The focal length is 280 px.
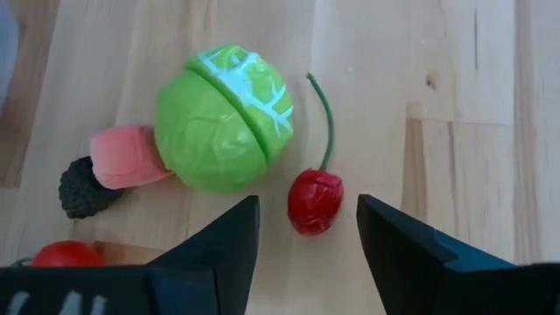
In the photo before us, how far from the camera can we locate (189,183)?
10.5 centimetres

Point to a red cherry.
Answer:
(315, 200)

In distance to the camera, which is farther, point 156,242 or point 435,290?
point 156,242

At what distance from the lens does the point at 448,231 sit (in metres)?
0.115

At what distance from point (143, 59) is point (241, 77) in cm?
7.2

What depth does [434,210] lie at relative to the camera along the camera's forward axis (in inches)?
4.60

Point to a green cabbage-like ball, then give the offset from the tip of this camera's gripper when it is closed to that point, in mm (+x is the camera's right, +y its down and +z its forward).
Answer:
(225,130), offset (-30, -27, -16)

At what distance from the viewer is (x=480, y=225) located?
0.115 m

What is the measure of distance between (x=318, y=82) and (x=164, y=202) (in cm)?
8.8

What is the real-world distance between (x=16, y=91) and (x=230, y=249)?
15.6 cm

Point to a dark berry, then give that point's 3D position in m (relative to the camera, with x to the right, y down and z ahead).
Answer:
[83,187], at (-0.082, 0.012, 0.114)

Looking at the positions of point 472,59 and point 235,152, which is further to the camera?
point 472,59

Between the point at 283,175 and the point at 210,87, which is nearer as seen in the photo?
the point at 210,87

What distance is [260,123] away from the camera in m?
0.096

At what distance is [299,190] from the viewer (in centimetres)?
10.9

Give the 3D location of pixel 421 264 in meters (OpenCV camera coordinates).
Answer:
(0.031, 0.024, 0.064)

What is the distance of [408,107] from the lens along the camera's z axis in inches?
4.85

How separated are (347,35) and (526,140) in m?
0.089

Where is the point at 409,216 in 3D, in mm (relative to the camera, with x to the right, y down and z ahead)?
(37, 17, 84)

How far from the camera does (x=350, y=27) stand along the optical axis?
0.433ft
